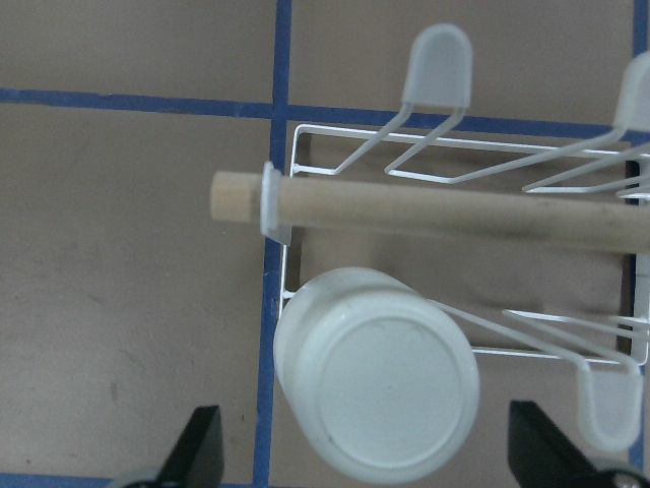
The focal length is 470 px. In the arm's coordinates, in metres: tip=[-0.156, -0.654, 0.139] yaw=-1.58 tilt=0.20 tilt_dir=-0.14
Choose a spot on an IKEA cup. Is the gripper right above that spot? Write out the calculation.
IKEA cup: at (382, 402)
Where the gripper would land: (362, 417)
Error right in the picture ≈ 0.003 m
Error up in the picture ≈ 0.010 m
Picture right, in the arm's axes = (cos(yaw), sin(yaw)) = (cos(-1.58), sin(-1.58)) = (-0.009, -1.000)
Picture up, in the arm's axes = (-sin(yaw), cos(yaw)) = (1.000, -0.009)
Move = error right * picture right + error up * picture up = 0.003 * (-0.009, -1.000) + 0.010 * (1.000, -0.009) = (0.010, -0.003) m
Target = tip + move = (-0.156, -0.654) + (0.010, -0.003) = (-0.146, -0.657) m
Distance to move = sqrt(0.010^2 + (-0.003)^2) = 0.010 m
Lined up (within 0.02 m)? 0.010 < 0.02, so yes
